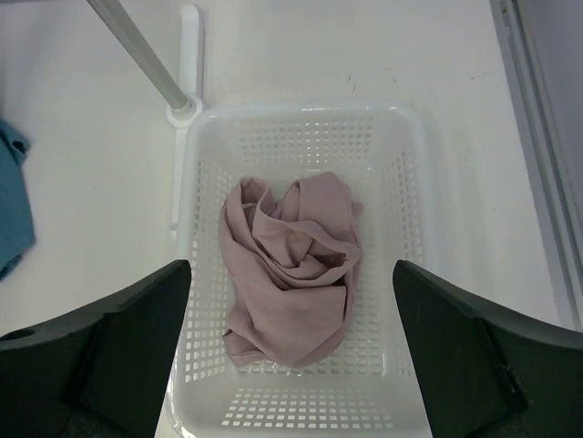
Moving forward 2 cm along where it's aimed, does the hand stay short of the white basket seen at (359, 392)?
yes

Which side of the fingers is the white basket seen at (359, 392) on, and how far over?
The lateral shift required before the jaws line up with the white basket seen at (359, 392) is 7.4 cm right.

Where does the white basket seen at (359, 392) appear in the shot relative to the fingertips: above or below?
In the shot, the white basket seen at (359, 392) is below the fingertips.

